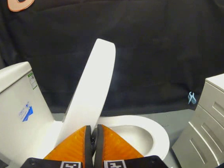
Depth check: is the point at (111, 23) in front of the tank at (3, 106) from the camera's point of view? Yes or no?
No.
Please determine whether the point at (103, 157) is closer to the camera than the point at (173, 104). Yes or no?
Yes.
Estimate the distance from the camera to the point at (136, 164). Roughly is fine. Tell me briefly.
Looks like 70 millimeters.
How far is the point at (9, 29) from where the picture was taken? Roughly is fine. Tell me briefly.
I'd say 715 millimeters.
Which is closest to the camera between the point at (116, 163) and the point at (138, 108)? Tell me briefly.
The point at (116, 163) is nearer the lens.
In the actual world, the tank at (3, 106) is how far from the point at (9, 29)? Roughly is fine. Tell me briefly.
The distance is about 934 millimeters.
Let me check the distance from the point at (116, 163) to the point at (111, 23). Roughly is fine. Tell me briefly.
Roughly 903 millimeters.
